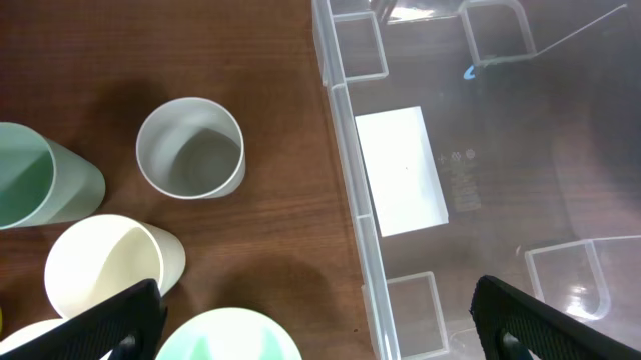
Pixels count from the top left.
Query: In a Cartesian frame with y pointing up over the image, would subtracting the y of the green cup @ (58,200) from the y of the white cup @ (190,145) give a positive or negative number?
[A] negative
[B] positive
Result: [B] positive
Query: After swapping the positions of the green cup @ (58,200) and the white cup @ (190,145) in an editor, which side of the white cup @ (190,145) is the green cup @ (58,200) on, left or right?
[A] right
[B] left
Result: [A] right
Query: After turning the printed photo 180 degrees, which side of the white cup @ (190,145) is the green cup @ (58,200) on, left or right?
[A] left
[B] right
Result: [B] right
